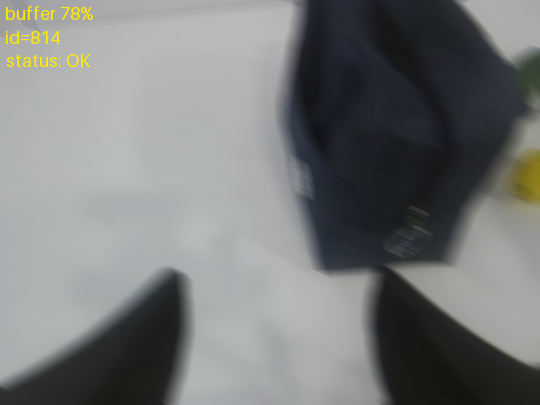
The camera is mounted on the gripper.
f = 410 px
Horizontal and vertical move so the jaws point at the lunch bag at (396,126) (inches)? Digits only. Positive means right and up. (2.8, 0.7)
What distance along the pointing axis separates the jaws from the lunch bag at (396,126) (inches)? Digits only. 5.6
